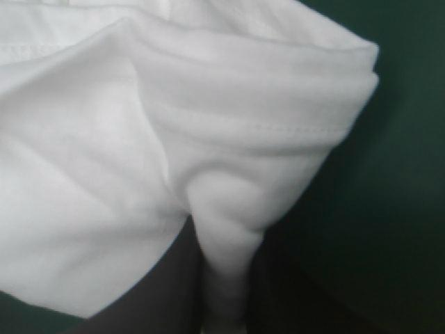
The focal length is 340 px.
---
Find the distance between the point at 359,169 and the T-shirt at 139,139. Approximately 7.7 centimetres.
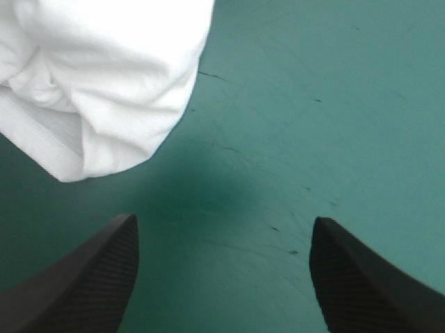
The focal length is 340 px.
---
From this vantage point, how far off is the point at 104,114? Maybe 18.5 centimetres.
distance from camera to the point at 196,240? 22.0 centimetres or so.
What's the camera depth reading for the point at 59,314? About 6.6 centimetres.
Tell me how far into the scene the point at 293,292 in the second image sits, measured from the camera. Approximately 22.5 centimetres.
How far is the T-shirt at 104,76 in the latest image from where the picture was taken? Depth: 17.6 centimetres.
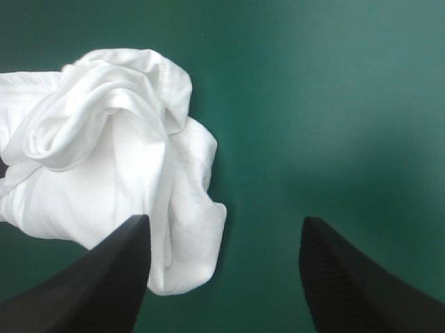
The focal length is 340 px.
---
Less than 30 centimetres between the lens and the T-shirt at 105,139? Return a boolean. True
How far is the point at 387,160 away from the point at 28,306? 17.4 centimetres or so.
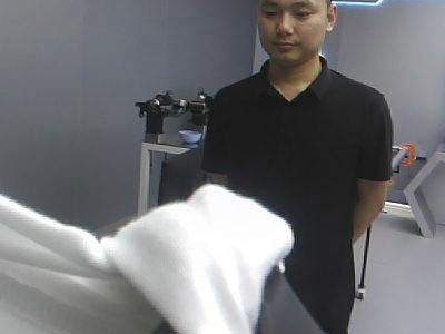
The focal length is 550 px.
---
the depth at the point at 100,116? Around 337.3 centimetres.
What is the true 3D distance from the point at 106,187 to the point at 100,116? 49.4 centimetres or so.
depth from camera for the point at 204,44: 430.1 centimetres, roughly.
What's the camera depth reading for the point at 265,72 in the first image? 9.4 centimetres from the camera.
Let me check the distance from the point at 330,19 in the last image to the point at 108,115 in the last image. Best guess: 242.0 centimetres.
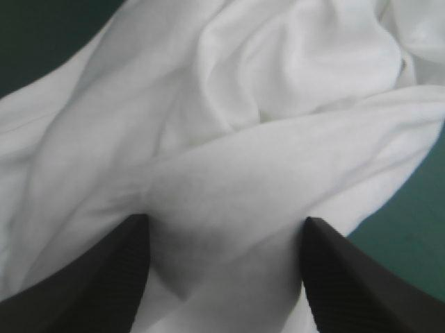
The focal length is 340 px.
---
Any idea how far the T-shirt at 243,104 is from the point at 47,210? Around 8.5 centimetres, point to point.
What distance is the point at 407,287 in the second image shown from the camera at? 7.8 centimetres, roughly.
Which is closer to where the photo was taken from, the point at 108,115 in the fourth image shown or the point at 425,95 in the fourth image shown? The point at 108,115 in the fourth image shown, I think.
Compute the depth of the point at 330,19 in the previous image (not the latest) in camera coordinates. Roughly 121.2 centimetres from the viewpoint.
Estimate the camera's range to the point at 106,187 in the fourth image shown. The depth is 358.9 centimetres.
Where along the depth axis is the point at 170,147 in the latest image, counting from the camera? The point at 170,147 in the latest image sits about 12.4 centimetres away.
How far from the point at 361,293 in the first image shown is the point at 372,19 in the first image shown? Roughly 7.0 centimetres.
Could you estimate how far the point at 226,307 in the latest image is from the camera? Around 12.6 centimetres.
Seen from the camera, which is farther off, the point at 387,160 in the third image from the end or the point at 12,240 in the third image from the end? The point at 12,240 in the third image from the end sits farther back.
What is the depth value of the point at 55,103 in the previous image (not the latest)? Depth: 300.0 centimetres.
